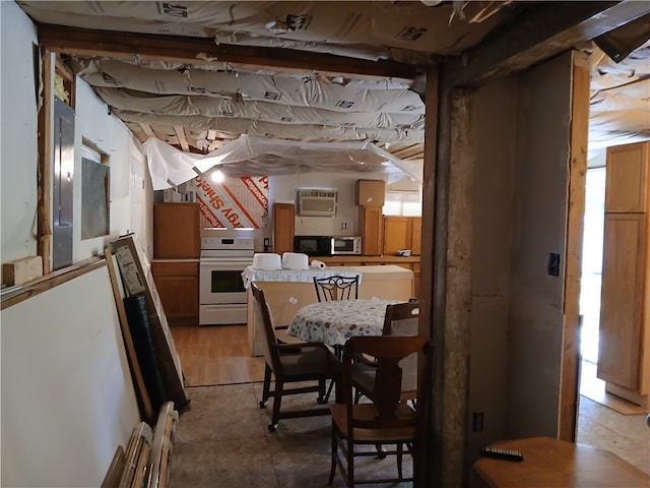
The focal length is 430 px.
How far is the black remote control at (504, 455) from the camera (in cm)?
156.1
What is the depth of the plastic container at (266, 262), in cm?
471.9
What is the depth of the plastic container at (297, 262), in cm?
484.8
